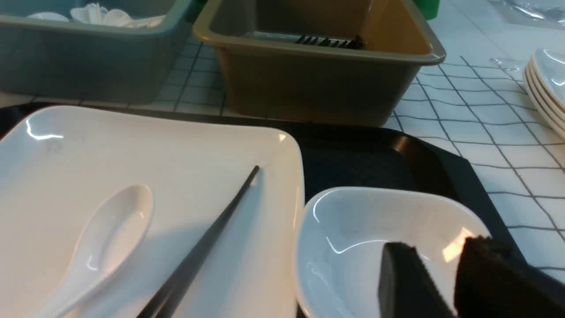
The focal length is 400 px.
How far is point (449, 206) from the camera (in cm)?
28.1
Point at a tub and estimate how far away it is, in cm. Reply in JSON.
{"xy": [318, 88], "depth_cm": 39.3}
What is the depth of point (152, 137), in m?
0.372
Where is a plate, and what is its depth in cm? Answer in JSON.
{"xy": [154, 176], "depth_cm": 33.8}
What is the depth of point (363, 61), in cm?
35.8
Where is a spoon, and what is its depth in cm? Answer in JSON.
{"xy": [106, 239], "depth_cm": 26.4}
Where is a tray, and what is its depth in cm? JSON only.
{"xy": [353, 164], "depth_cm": 37.7}
